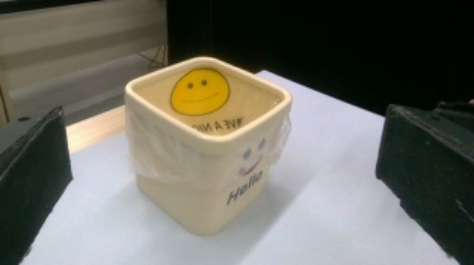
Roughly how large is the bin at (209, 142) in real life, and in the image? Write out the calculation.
Real size ≈ 20.4 cm
Edge pixels: (125, 104), (268, 176)
Apparent size = √((268 - 125)² + (176 - 104)²) = 160 px
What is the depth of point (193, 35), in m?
1.691
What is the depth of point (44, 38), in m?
1.532
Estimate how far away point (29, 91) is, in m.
1.906
